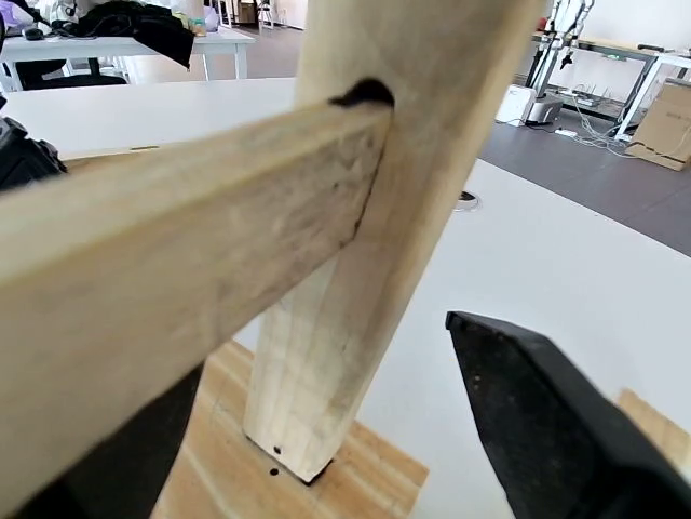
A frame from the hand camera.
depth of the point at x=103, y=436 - 2in.
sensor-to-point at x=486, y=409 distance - 3in.
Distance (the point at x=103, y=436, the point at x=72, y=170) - 15in.
